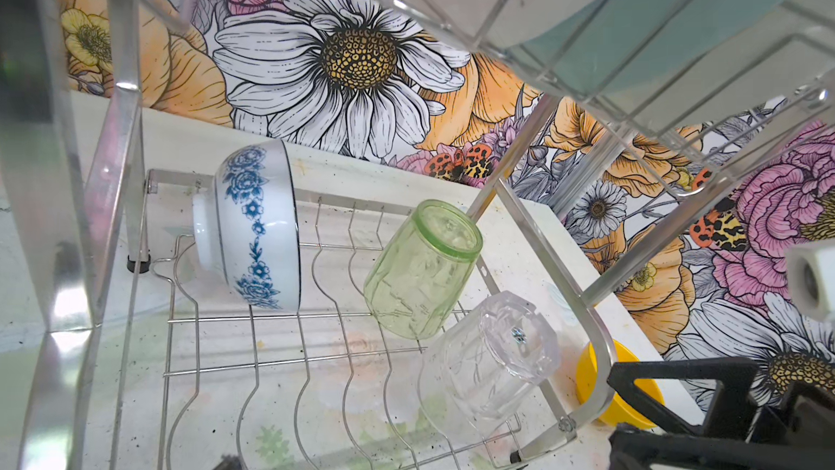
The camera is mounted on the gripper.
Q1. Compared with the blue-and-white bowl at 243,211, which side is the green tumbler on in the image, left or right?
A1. right

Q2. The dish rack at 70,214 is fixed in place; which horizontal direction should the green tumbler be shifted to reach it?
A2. left

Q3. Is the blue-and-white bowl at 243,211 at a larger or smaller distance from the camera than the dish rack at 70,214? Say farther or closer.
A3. farther

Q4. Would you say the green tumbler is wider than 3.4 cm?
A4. yep

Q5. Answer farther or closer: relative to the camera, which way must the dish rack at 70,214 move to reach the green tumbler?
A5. farther

